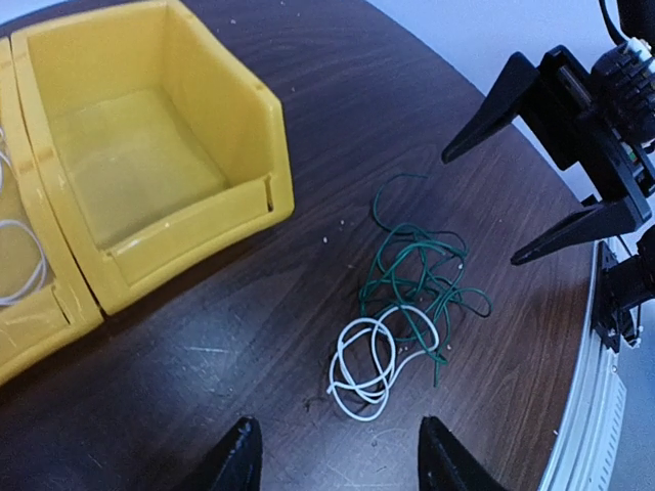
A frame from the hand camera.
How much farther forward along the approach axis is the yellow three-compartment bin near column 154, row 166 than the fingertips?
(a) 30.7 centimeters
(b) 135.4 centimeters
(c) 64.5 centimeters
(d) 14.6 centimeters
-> d
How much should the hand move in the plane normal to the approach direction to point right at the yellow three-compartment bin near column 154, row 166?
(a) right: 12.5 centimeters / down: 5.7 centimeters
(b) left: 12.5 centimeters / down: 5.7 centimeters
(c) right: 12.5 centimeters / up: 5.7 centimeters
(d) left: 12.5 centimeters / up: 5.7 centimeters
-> d
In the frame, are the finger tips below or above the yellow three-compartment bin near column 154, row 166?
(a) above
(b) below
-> b
